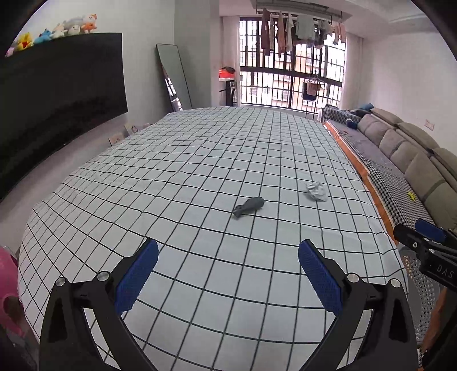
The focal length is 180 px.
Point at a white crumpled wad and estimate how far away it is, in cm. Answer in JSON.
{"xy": [316, 191], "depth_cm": 31.3}
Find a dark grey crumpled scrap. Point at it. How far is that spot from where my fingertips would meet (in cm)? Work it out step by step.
Where the fingertips would meet: pixel (228, 237), depth ~ 13.1 cm
Dark grey crumpled scrap: pixel (247, 207), depth ~ 28.5 cm
Forward = object depth - fingertip depth = 28.5 - 13.1 = 15.4 cm
Right of the fingertips ~ 3.1 cm
Down from the fingertips ~ -0.9 cm
Total distance = sqrt(forward**2 + right**2 + down**2) = sqrt(15.4**2 + 3.1**2 + (-0.9)**2) = 15.7 cm
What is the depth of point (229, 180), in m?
0.374
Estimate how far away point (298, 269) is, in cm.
20.7
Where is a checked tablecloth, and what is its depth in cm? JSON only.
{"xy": [200, 177], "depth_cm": 38.2}
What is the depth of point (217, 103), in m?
2.409
